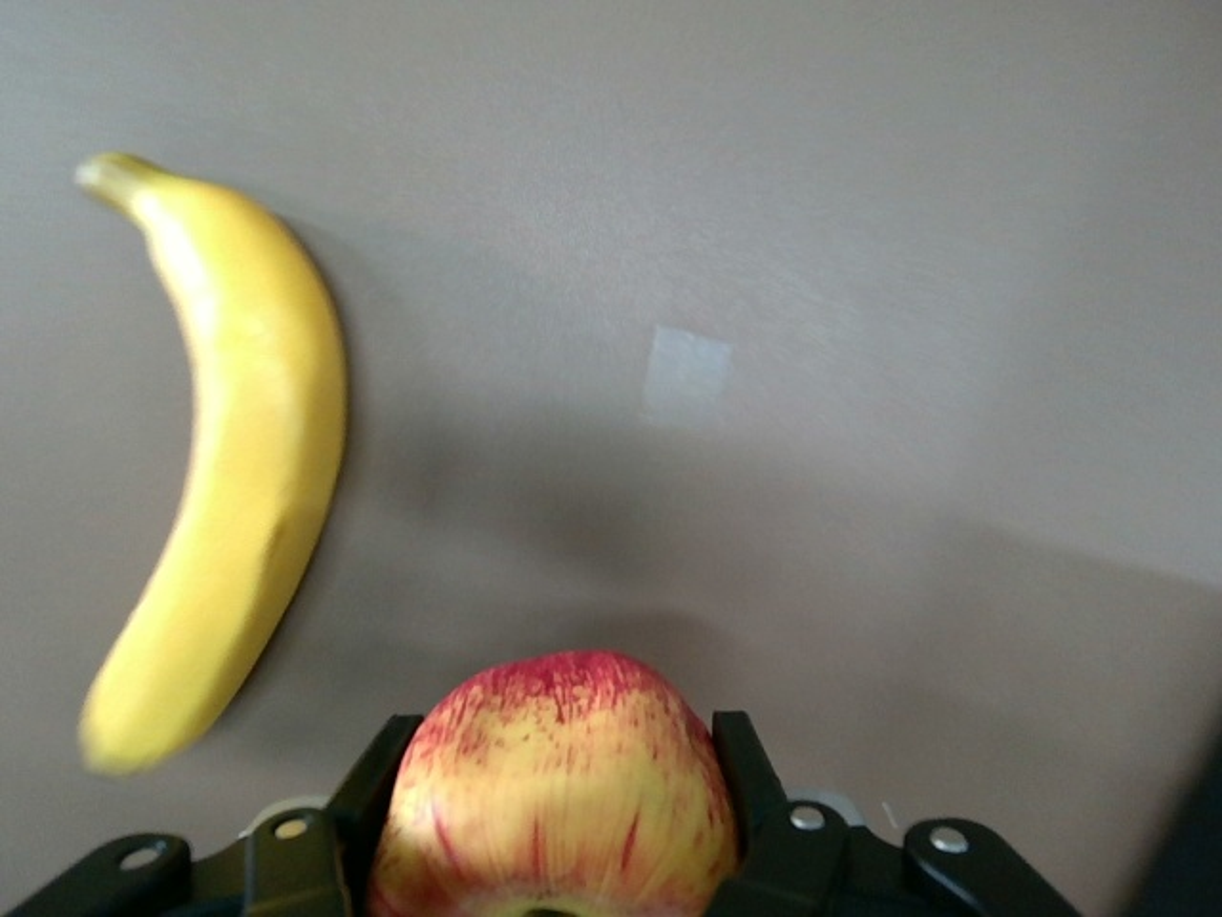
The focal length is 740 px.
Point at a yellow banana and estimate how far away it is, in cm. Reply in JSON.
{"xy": [222, 459], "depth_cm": 20.8}
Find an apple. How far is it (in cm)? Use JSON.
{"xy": [554, 774], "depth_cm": 11.9}
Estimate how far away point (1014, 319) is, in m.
0.23
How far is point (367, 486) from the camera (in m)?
0.25
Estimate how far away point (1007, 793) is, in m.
0.25
